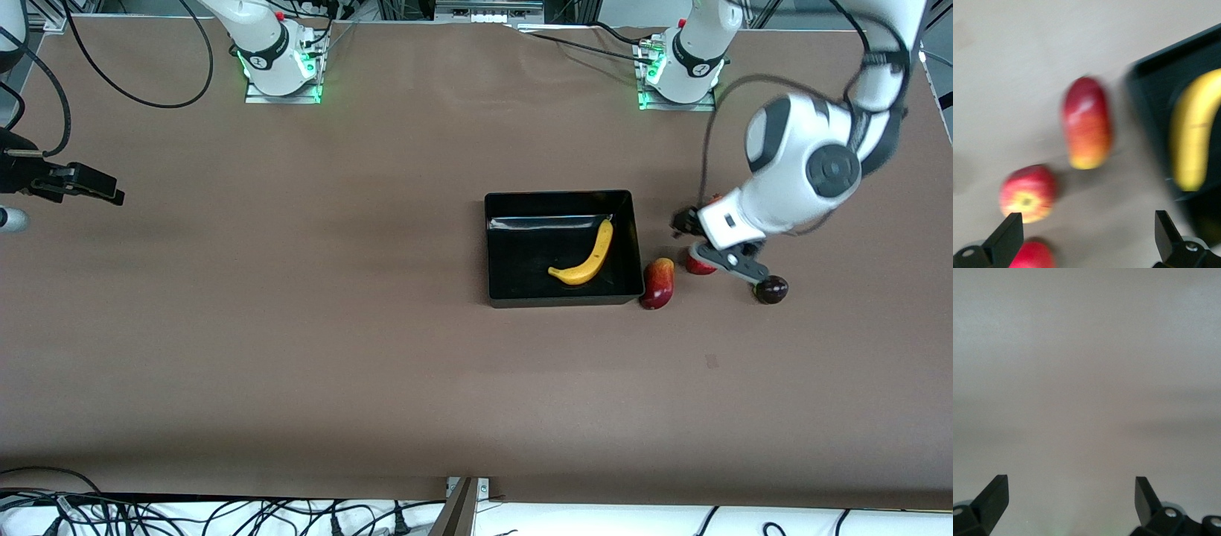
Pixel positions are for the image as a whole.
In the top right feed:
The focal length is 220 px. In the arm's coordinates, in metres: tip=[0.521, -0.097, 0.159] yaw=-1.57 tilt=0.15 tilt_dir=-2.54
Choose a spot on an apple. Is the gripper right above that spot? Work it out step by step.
Apple: at (1027, 193)
Spot straight below the gripper: (1088, 159)
Gap right in the image ≈ -0.076 m
Gap up in the image ≈ -0.036 m
Image right, in the arm's axes = (cos(yaw), sin(yaw)) = (cos(-1.57), sin(-1.57)) = (0.001, -1.000)
Image up, in the arm's axes = (-sin(yaw), cos(yaw)) = (1.000, 0.001)
Move = gap right * image right + gap up * image up = -0.076 * (0.001, -1.000) + (-0.036) * (1.000, 0.001) = (-0.036, 0.076) m
New position = tip + move = (0.521, -0.097) + (-0.036, 0.076) = (0.485, -0.021) m
Distance to move = sqrt((-0.036)^2 + 0.076^2) = 0.084 m
Lined up (within 0.02 m)? 0.084 >= 0.02, so no
